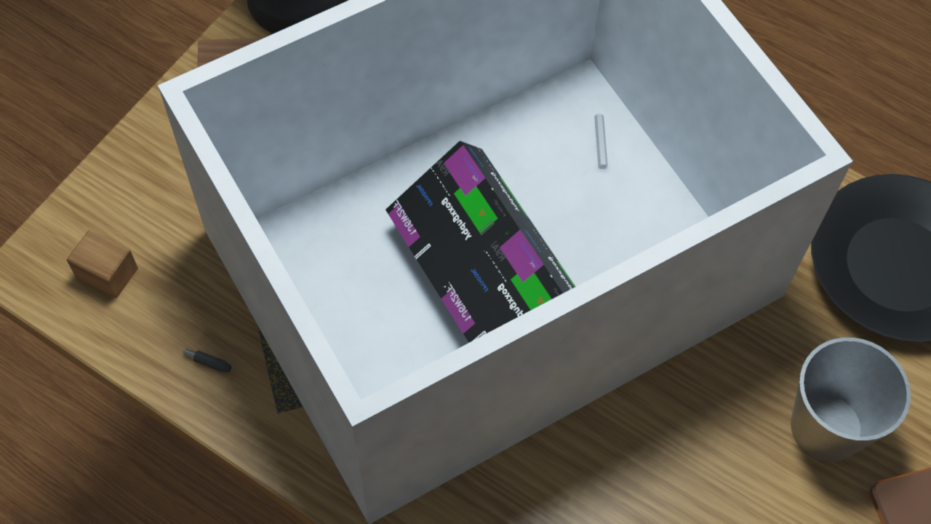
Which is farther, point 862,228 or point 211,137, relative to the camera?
point 862,228

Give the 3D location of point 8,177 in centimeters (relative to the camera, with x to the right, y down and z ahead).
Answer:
(-66.9, -12.4, 199.6)

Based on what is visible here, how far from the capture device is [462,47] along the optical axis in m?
1.134

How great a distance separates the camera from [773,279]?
110.2 cm

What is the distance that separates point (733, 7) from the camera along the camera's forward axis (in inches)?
84.93

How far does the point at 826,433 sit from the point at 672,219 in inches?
9.89

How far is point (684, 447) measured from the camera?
109.8 cm

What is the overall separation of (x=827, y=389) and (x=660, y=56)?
0.305m

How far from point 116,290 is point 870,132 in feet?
4.267

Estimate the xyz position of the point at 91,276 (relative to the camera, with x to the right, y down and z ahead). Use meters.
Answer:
(-0.311, 0.012, 1.132)

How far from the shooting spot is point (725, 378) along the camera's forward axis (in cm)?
112.6

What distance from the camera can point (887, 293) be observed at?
3.804 feet

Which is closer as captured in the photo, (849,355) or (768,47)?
(849,355)

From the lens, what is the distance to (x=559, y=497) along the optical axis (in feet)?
3.536

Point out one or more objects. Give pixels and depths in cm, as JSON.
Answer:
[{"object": "cup", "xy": [848, 399], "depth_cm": 110.8}, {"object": "block", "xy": [102, 263], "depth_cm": 112.5}]

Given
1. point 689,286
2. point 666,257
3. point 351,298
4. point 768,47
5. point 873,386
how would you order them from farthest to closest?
point 768,47 → point 351,298 → point 873,386 → point 689,286 → point 666,257

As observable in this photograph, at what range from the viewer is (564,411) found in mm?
1095

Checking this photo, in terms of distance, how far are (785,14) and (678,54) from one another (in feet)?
3.691
